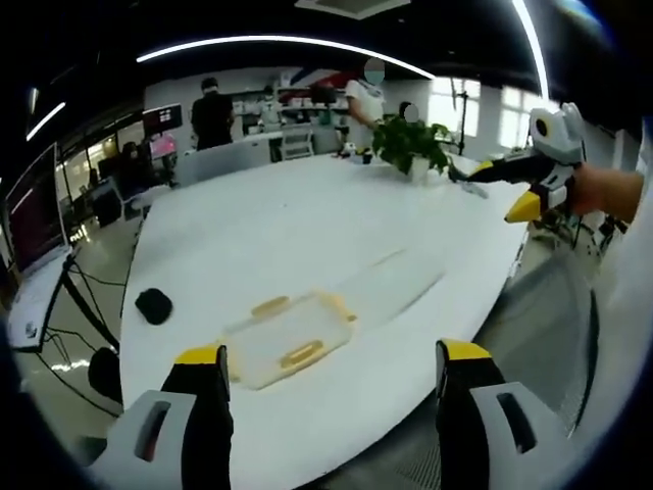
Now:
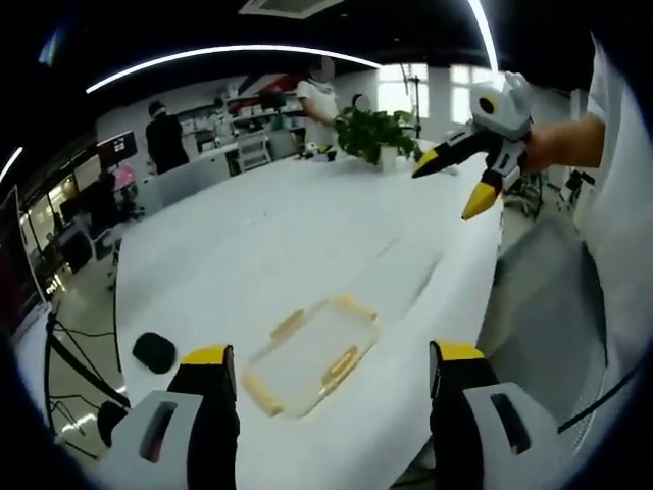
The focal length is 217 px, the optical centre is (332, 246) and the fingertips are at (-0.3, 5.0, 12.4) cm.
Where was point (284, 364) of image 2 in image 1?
[255, 341]
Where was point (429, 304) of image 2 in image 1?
[413, 320]
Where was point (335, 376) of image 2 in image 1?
[294, 362]
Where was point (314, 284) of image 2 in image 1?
[308, 276]
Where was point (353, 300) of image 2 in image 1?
[338, 299]
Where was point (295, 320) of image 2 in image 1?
[277, 304]
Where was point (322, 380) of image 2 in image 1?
[280, 362]
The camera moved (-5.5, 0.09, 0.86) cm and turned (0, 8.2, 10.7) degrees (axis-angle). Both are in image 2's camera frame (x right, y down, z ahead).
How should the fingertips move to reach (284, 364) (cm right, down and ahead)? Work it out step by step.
Same point in image 1: (255, 341)
Lens distortion: large, but it has little effect on this depth
With the camera's turn undone = (255, 341) rotated by (0, -8.2, -10.7) degrees = (239, 363)
Disparity in x = 239 - 284 = -45 px
Pixels from centre = 239 - 332 = -93 px
Depth = (focal length * move right - pixels from centre * move ahead) / disparity = (217 * (-5.5) - (-93) * 0.86) / (-45) = (-1193.5 - (-79.98)) / (-45) = -1113.52 / (-45) = 24.7 cm
Right of the camera: about -6.2 cm
Down from the camera: about 15.4 cm
From the fingertips = (right, down, depth) - fingertips = (-6.2, 15.4, 24.7) - (-0.3, 5.0, 12.4) = (-5.9, 10.4, 12.3) cm
Between the fingers? no
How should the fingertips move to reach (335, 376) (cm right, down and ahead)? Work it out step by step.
Same point in image 1: (294, 362)
Lens distortion: large, but it has little effect on this depth
With the camera's turn undone = (294, 362) rotated by (0, -8.2, -10.7) degrees = (284, 373)
Disparity in x = 284 - 335 = -51 px
Pixels from centre = 284 - 332 = -48 px
Depth = (focal length * move right - pixels from centre * move ahead) / disparity = (217 * (-5.5) - (-48) * 0.86) / (-51) = (-1193.5 - (-41.28)) / (-51) = -1152.22 / (-51) = 22.6 cm
Right of the camera: about 0.4 cm
Down from the camera: about 15.6 cm
From the fingertips = (right, down, depth) - fingertips = (0.4, 15.6, 22.6) - (-0.3, 5.0, 12.4) = (0.7, 10.6, 10.2) cm
Between the fingers? no
